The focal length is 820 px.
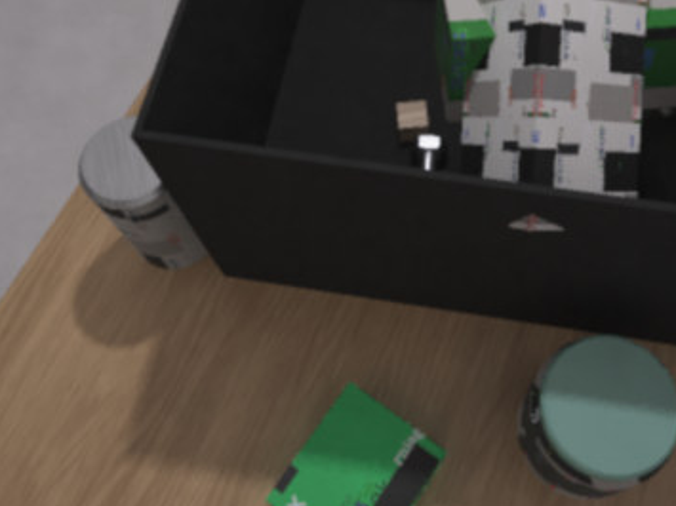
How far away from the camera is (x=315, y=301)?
24.02 inches

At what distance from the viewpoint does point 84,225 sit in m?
0.649

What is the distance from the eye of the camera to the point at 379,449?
544mm

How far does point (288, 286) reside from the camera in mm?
616

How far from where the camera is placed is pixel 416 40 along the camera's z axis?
0.677 meters

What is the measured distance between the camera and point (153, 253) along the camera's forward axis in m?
0.595

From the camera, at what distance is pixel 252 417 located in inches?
23.08

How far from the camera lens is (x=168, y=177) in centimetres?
46.0

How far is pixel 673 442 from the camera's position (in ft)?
1.483
